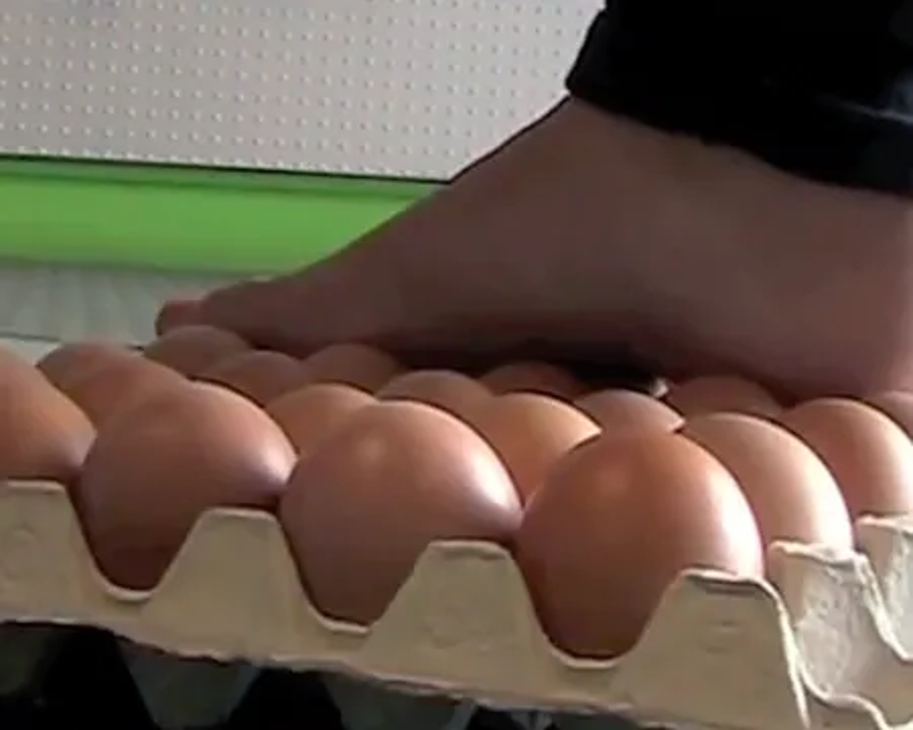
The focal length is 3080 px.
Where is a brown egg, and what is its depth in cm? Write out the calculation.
Location: (627, 536)
Opposite edges: (534, 601), (725, 469)
Size in the image = √((725 - 534)² + (601 - 469)²) = 232 px
Real size ≈ 4.4 cm
Distance = focal length × real size / size in the image = 3080 × 4.4 / 232 = 58.4 cm
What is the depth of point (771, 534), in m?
0.609
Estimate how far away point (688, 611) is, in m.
0.563
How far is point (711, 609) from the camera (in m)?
0.561
